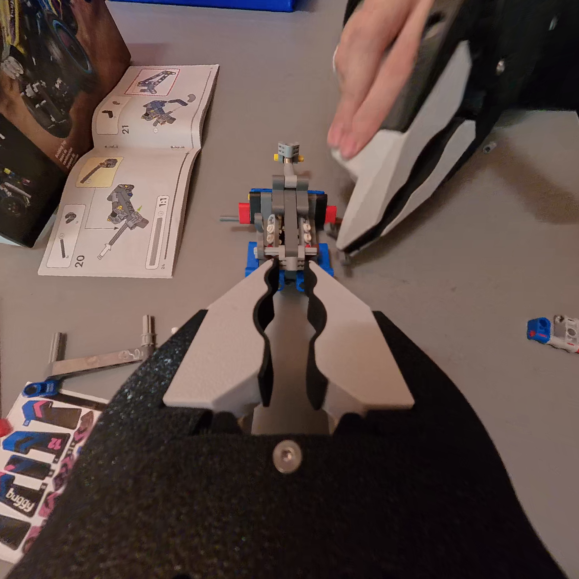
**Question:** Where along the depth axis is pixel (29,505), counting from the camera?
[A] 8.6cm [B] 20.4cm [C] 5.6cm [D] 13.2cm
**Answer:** D

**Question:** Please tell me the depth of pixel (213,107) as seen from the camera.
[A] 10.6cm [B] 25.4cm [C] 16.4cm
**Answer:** B

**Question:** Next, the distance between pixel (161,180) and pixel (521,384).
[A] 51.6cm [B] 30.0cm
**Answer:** B

